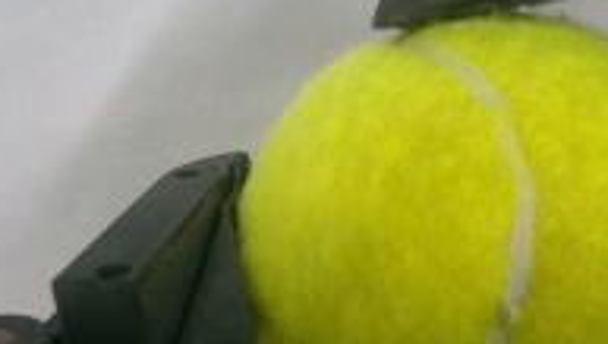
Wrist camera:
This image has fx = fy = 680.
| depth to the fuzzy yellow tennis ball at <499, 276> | 2.7 in |
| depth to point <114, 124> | 6.2 in |
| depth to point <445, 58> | 3.4 in |
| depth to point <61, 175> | 6.2 in |
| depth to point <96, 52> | 6.1 in |
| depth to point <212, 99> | 6.2 in |
